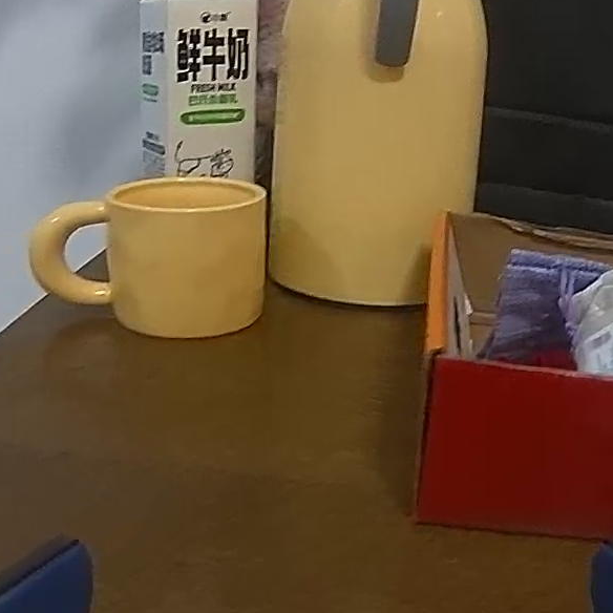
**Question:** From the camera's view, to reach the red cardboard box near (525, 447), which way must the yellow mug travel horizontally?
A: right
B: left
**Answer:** A

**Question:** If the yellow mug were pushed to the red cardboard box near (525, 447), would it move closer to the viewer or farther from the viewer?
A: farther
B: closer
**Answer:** B

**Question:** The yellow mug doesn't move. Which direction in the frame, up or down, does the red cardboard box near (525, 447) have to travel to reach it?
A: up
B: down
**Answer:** A

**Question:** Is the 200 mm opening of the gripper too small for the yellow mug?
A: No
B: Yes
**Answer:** A

